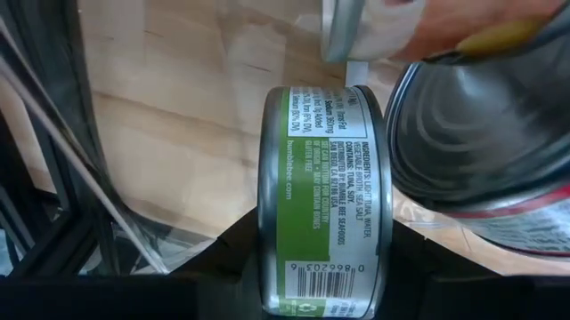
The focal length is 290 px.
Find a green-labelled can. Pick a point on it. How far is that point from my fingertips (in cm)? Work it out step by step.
Where the fingertips would meet: pixel (314, 213), depth ≈ 11.0 cm
Green-labelled can: pixel (322, 204), depth ≈ 7.3 cm
Ahead = object depth - fingertip depth = 7.3 - 11.0 = -3.7 cm
Right of the fingertips ≈ -0.1 cm
Down from the fingertips ≈ -0.8 cm
Straight-line distance = √(ahead² + right² + down²) = √((-3.7)² + (-0.1)² + (-0.8)²) = 3.8 cm
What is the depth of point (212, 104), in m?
0.160
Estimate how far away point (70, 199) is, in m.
0.200
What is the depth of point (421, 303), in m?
0.061
